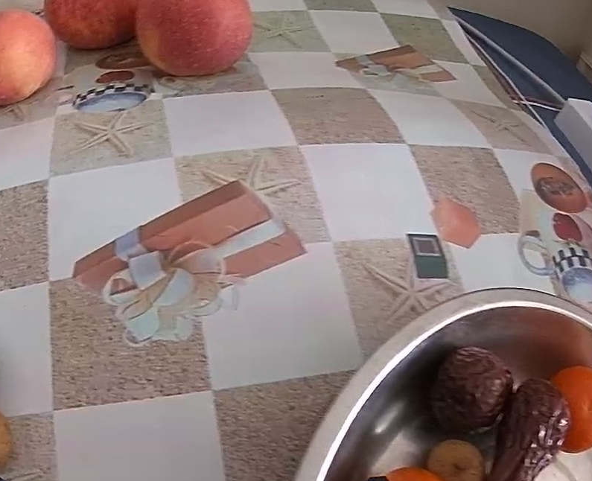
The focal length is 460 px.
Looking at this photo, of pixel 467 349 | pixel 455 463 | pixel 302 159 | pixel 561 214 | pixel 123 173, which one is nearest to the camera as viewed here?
pixel 455 463

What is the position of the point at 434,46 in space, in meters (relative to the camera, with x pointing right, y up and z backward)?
(0.131, 0.178, -0.375)

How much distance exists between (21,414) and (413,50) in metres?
0.385

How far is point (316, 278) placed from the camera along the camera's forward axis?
0.680ft

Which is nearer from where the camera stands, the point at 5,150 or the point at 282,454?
the point at 282,454

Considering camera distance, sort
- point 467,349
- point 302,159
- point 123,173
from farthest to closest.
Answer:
point 302,159, point 123,173, point 467,349

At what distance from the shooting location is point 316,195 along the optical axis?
232mm

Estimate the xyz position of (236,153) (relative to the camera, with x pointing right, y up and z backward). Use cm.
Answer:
(-3.0, 4.7, -24.0)

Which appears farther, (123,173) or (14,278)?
(123,173)

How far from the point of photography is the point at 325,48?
34.2cm

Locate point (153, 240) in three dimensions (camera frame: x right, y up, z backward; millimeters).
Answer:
(-65, 1, -204)

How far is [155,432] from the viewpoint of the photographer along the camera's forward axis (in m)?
0.158

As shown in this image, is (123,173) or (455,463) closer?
(455,463)

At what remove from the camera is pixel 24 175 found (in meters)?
0.215

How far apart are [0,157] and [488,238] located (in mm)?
278

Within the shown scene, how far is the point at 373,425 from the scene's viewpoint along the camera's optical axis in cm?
16.2

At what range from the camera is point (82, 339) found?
173 millimetres

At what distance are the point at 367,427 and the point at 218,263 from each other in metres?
0.096

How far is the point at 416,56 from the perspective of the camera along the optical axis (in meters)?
0.360

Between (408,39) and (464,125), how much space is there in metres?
0.127

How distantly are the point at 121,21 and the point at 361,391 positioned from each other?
0.292 m

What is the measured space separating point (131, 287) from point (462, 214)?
179 mm

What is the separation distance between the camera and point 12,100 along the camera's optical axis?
0.254 metres
